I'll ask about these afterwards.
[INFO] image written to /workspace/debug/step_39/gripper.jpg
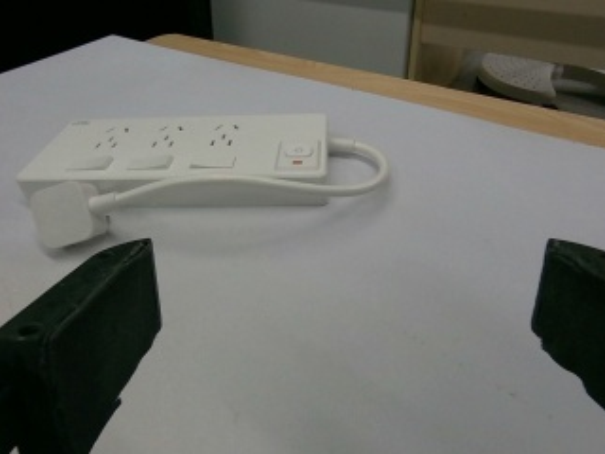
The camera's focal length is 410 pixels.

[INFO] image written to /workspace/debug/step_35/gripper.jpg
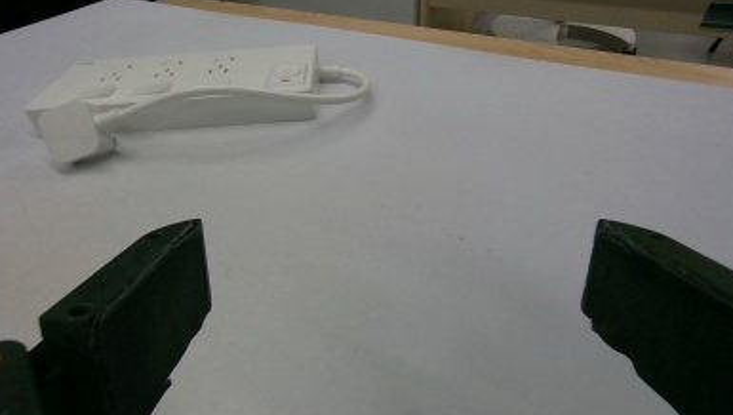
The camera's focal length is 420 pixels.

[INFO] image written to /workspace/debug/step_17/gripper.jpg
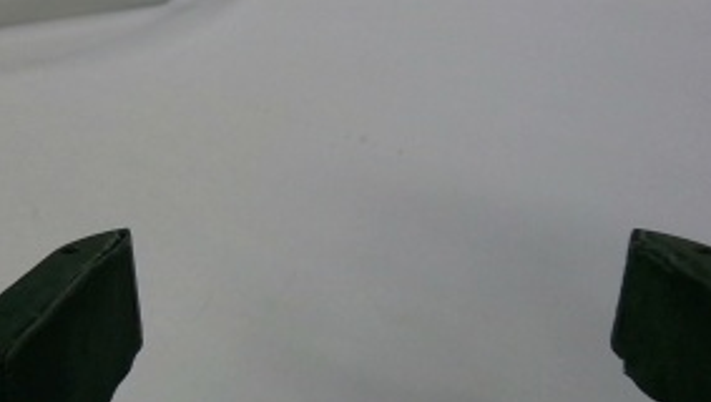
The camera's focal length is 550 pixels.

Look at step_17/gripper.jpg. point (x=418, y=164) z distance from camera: 19 centimetres
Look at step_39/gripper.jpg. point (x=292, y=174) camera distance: 26 centimetres
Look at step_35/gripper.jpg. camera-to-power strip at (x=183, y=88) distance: 28 centimetres
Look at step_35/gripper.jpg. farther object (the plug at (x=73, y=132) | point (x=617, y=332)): the plug at (x=73, y=132)
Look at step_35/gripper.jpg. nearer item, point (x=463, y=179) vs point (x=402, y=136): point (x=463, y=179)
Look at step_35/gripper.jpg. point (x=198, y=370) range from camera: 16 centimetres
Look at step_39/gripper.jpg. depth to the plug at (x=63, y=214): 24 centimetres
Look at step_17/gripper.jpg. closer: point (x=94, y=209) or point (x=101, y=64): point (x=94, y=209)
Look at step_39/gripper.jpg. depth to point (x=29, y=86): 47 centimetres
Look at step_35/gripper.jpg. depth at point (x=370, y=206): 23 centimetres
